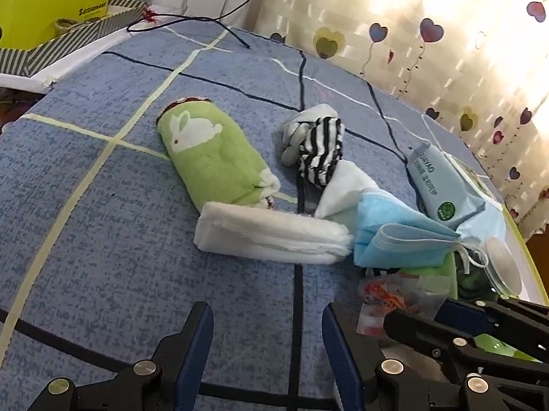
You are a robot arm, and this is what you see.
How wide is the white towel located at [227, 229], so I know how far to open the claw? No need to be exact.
3 centimetres
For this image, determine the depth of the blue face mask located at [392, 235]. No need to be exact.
17 centimetres
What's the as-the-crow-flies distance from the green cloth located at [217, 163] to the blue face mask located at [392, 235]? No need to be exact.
13 centimetres
